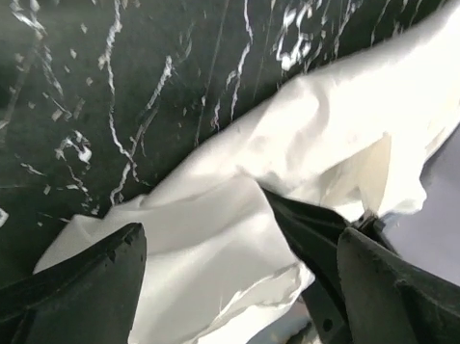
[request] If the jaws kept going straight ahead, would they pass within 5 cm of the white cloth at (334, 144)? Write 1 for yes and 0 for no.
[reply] 0
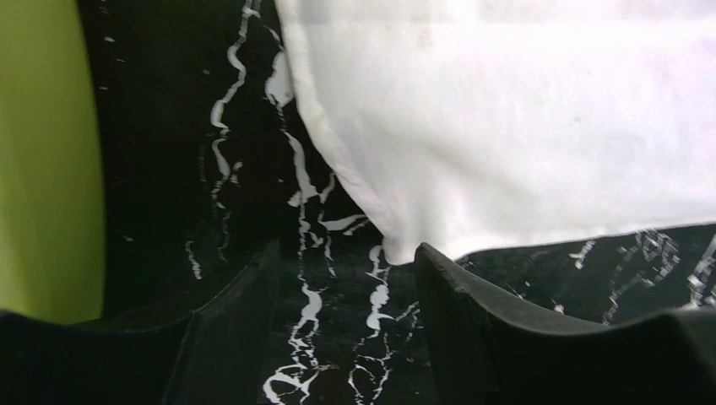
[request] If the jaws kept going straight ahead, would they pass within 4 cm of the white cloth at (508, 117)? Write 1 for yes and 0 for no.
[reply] 0
